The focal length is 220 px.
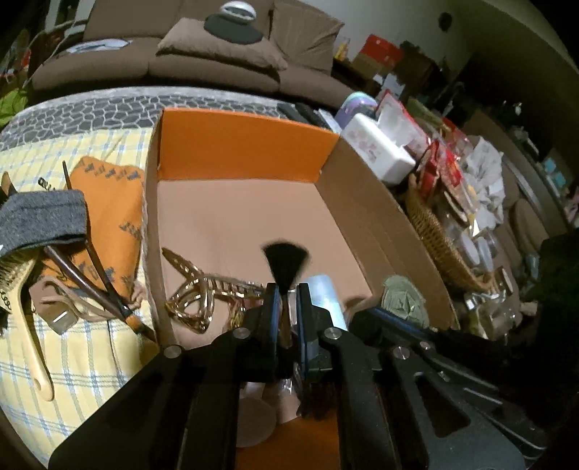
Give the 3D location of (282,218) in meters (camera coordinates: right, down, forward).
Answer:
(-0.006, -0.018, 0.276)

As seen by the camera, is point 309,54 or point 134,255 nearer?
point 134,255

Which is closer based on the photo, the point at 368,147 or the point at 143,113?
the point at 143,113

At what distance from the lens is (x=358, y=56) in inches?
62.20

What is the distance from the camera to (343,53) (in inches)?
53.60

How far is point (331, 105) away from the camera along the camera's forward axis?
1.11m

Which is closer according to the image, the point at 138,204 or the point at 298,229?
the point at 138,204

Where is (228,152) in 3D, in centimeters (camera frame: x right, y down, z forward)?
(-6.9, -9.4, 24.1)

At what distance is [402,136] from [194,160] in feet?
1.41

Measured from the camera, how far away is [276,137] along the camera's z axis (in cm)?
25.2

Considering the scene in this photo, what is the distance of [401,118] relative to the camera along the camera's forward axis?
410 millimetres

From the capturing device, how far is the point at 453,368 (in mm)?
64

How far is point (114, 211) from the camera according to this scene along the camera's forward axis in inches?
5.95

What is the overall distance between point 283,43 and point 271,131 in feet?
4.51

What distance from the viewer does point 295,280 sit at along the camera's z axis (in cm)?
11.6

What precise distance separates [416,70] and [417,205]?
2.19 meters

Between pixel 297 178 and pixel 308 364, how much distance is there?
0.948ft

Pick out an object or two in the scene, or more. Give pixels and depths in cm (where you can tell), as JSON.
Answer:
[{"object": "grey headband", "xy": [40, 220]}, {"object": "wooden hairbrush", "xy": [25, 325]}, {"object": "black-bristled makeup brush", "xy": [284, 260], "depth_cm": 11.6}, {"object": "yellow checked cloth", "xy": [72, 362]}, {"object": "orange cardboard box", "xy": [246, 144], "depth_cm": 24.3}, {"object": "orange pouch", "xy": [108, 195], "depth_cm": 15.5}]
